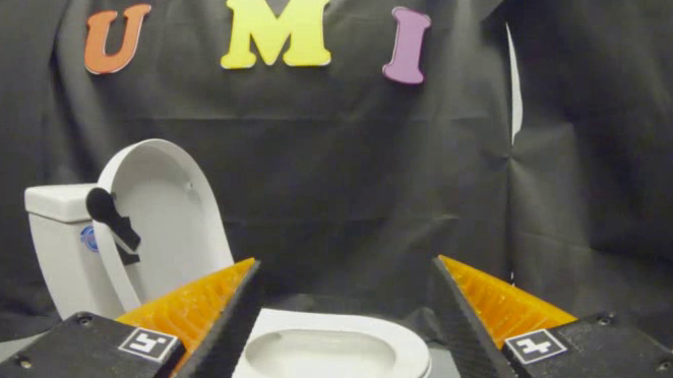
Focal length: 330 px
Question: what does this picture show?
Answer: a robot gripper with orange fingers is reaching toward a white toilet in front of a black cloth backdrop with colorful letters on it.

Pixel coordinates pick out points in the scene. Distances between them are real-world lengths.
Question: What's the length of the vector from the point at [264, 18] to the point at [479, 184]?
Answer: Roughly 103.0 centimetres.

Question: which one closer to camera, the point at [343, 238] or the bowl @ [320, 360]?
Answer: The bowl @ [320, 360].

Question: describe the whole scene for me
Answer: a white toilet with its lid raised sits in front of a wrinkled black cloth, with a dark object near the lid. orange, yellow and purple letters reading u, m and i hang on the cloth. two orange gripper fingers with black and white square markers come in from the bottom corners.

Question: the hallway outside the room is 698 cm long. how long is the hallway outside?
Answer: 698 cm

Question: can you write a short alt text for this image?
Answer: a gripper's view of a white toilet with its lid up against a black backdrop.

